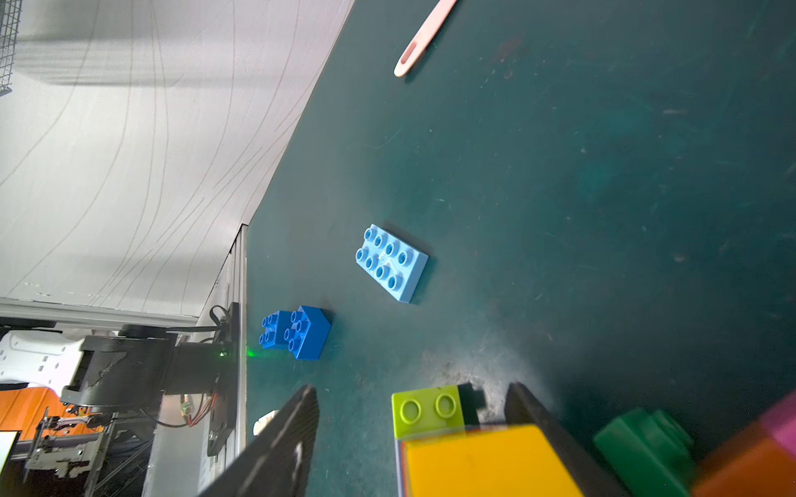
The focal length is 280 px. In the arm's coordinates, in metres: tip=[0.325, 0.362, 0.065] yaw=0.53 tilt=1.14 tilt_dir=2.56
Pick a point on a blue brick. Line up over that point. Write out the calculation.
Blue brick: pixel (394, 263)
Spot straight below the gripper: (485, 403)
Offset right in the picture: about -0.050 m
Offset up in the picture: about 0.077 m
Picture right, in the arm's axes = (cos(yaw), sin(yaw)) = (cos(0.53), sin(0.53)) = (0.863, 0.506)
Picture up, in the arm's axes = (-sin(yaw), cos(yaw)) = (-0.506, 0.863)
Move = offset right * picture right + offset up * picture up = -0.050 * (0.863, 0.506) + 0.077 * (-0.506, 0.863) = (-0.082, 0.041) m
Goal = tip + move = (0.325, 0.362) + (-0.082, 0.041) = (0.243, 0.403) m
Length of the move = sqrt((-0.082)^2 + 0.041^2) = 0.092 m
Lined up already (within 0.02 m)? 0.092 >= 0.02, so no
